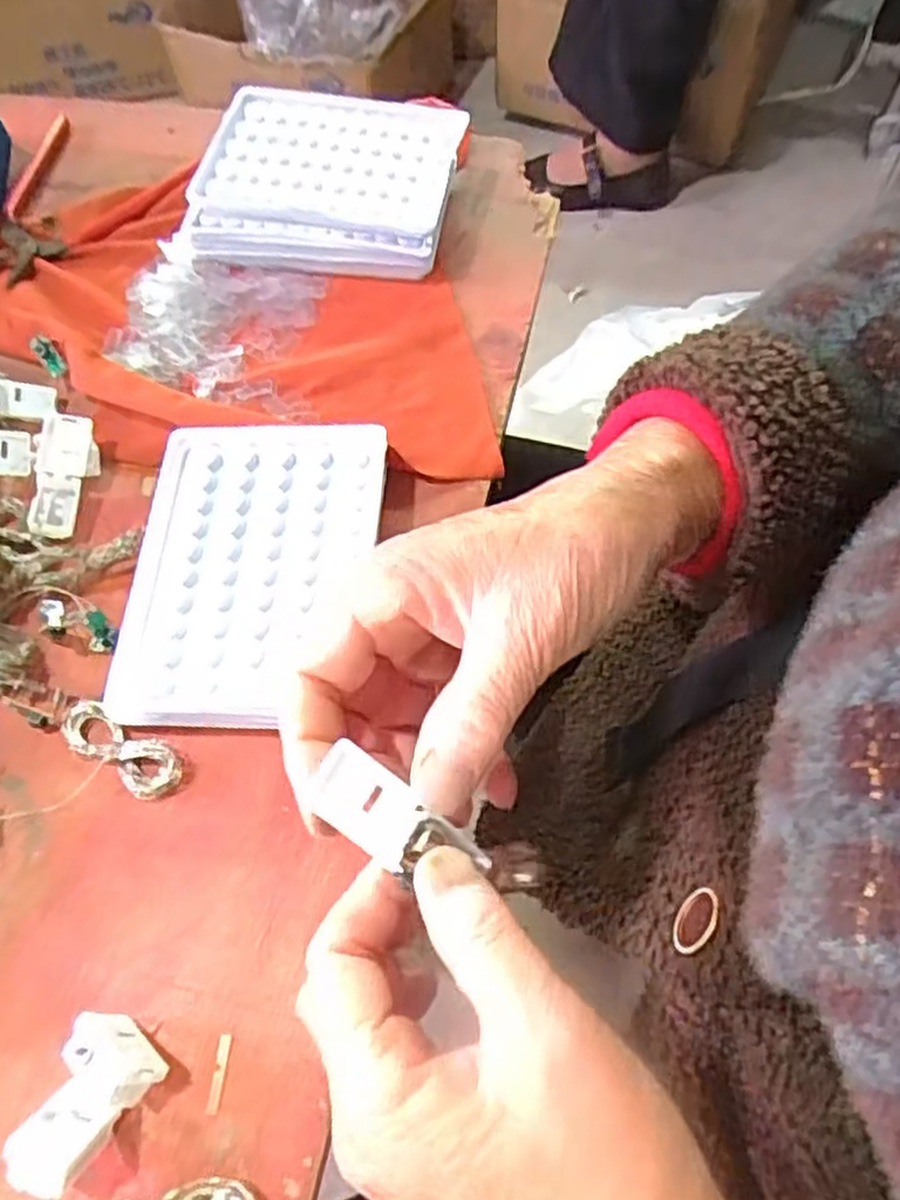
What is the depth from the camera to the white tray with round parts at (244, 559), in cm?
33.2
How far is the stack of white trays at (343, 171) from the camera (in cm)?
43.6
